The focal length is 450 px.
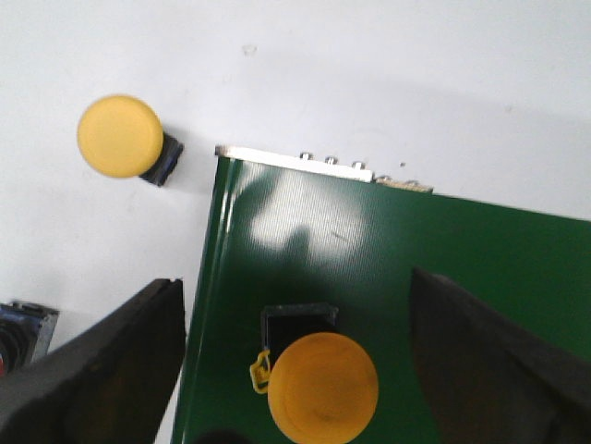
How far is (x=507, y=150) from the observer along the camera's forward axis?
314 mm

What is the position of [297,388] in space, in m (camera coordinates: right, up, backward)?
(0.000, -0.060, -0.145)

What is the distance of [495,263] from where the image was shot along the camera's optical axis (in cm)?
23.9

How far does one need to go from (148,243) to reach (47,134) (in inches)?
3.56

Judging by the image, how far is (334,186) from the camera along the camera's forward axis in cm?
22.9

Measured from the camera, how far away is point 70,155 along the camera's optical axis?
0.283 metres

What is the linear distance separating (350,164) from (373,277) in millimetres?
95

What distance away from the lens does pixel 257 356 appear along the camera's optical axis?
0.738ft

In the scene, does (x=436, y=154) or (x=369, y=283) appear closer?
(x=369, y=283)

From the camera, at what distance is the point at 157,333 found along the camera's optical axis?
0.101 m

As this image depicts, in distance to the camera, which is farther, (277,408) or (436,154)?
(436,154)

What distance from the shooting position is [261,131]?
0.296 m

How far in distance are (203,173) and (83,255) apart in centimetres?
8.9

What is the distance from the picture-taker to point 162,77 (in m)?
0.289

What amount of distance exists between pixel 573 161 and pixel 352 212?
0.191 meters

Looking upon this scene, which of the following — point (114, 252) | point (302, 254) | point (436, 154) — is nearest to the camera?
point (302, 254)

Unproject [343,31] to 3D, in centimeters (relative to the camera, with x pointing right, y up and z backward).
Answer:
(3.1, 11.2, -30.1)

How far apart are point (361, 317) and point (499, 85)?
19.3 centimetres

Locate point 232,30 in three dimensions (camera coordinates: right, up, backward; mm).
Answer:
(-41, 110, -293)

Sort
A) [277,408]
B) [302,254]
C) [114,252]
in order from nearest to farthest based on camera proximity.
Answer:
[277,408], [302,254], [114,252]

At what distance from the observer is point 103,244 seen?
11.19 inches

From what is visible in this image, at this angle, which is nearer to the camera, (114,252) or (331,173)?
(331,173)

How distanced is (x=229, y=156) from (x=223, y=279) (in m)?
0.061
